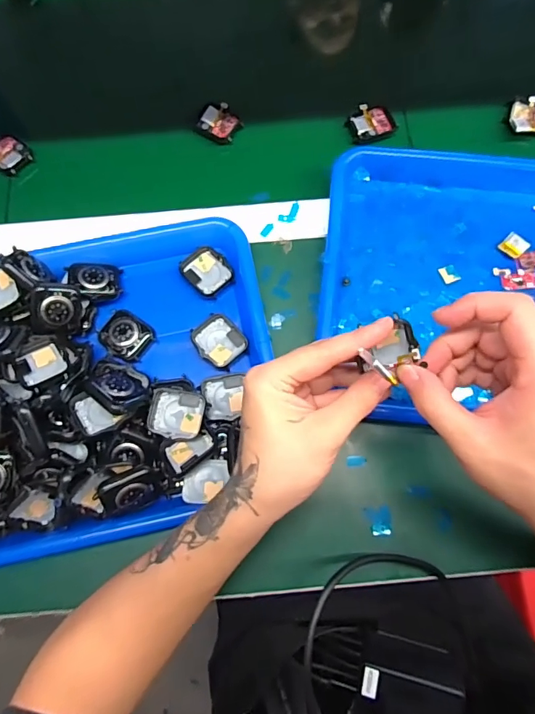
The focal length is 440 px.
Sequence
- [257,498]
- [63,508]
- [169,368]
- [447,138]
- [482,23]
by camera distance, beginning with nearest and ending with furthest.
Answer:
1. [257,498]
2. [63,508]
3. [169,368]
4. [447,138]
5. [482,23]

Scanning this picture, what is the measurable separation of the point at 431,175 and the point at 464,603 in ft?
1.401

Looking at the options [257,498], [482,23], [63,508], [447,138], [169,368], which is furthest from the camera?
[482,23]

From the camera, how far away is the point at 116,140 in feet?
2.881

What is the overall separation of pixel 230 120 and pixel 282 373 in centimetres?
31.8

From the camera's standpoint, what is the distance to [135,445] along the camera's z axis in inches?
13.55

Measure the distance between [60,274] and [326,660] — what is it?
0.419m

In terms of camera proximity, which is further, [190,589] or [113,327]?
[113,327]

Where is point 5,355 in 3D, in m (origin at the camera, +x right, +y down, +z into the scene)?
(-0.198, -0.001, 0.332)

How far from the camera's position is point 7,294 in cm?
37.1

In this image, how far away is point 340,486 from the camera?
0.364 meters

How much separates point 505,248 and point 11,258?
0.428m

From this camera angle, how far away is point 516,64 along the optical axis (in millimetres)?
1231

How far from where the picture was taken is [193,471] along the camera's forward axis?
34.2 centimetres

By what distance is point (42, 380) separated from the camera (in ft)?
1.120

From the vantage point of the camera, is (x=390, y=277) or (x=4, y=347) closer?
(x=4, y=347)

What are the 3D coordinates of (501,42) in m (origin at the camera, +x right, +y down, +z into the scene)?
(0.652, -0.877, 1.224)

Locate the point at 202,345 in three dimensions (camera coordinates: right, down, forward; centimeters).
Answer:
(-5.7, -1.0, 38.2)

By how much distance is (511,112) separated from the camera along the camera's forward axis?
45.1 centimetres

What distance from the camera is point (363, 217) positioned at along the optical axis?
1.353 feet

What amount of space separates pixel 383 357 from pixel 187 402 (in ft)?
0.528

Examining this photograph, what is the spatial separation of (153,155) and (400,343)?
0.821 meters

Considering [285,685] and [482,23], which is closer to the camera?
[285,685]
